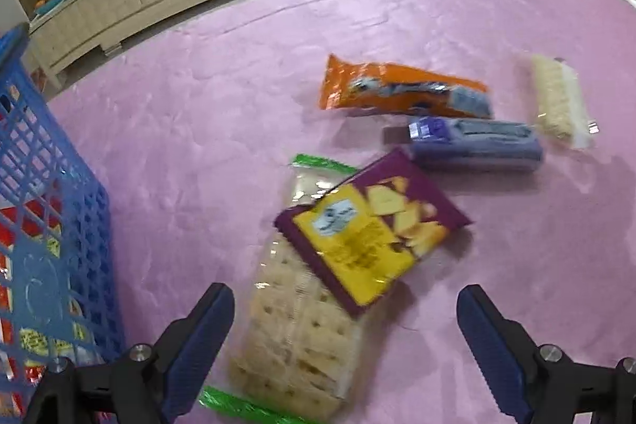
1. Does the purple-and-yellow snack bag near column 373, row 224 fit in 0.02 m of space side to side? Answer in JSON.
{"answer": false}
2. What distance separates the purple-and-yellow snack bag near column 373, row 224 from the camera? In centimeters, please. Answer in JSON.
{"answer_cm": 14}
